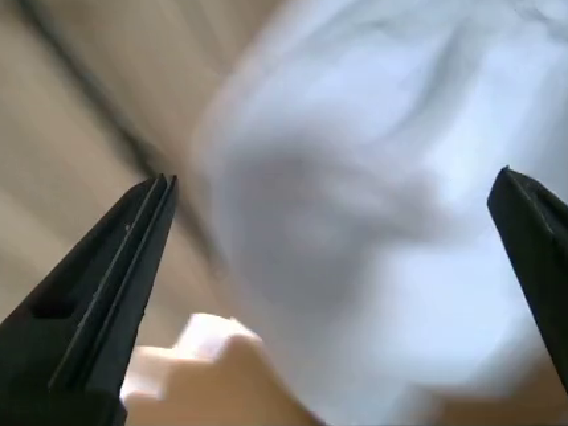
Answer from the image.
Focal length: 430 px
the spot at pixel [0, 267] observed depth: 729 mm.
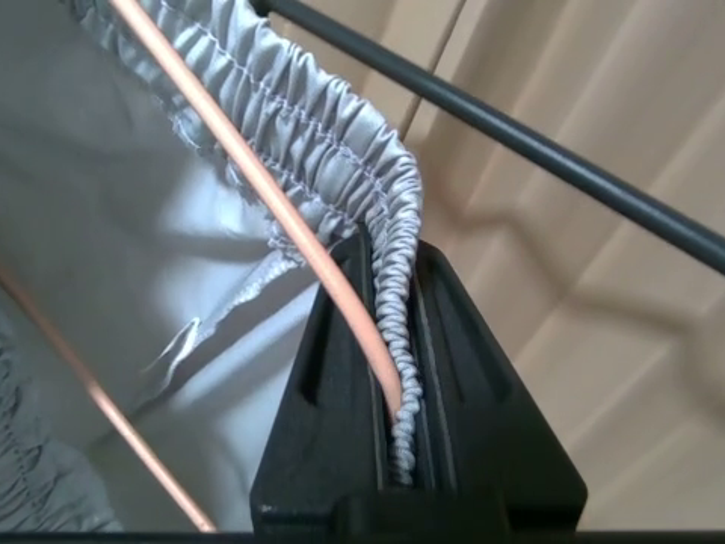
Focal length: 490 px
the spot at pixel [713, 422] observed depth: 511 mm.
